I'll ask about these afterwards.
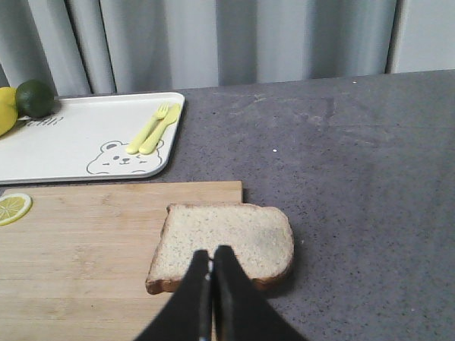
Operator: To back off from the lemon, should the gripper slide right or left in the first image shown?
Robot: right
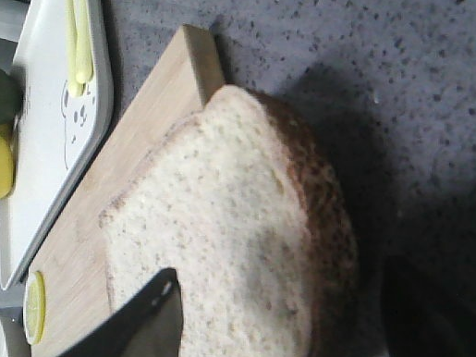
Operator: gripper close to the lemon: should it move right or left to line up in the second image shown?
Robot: left
